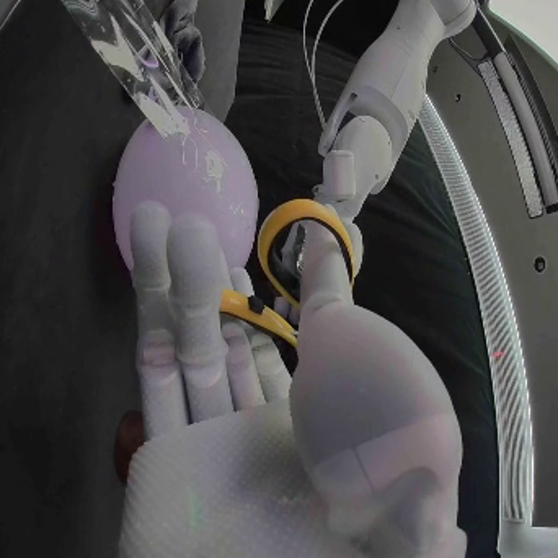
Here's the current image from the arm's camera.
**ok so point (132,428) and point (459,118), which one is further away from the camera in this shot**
point (459,118)

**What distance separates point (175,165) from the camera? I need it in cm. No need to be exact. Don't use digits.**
sixteen centimetres

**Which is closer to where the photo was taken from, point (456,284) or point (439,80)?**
point (456,284)

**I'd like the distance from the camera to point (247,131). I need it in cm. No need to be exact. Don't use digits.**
one hundred nine centimetres

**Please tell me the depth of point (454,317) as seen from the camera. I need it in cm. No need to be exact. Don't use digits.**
one hundred centimetres

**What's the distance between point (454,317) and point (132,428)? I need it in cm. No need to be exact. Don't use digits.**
one hundred forty-two centimetres

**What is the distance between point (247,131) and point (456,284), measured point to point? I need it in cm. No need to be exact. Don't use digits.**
one hundred forty-three centimetres

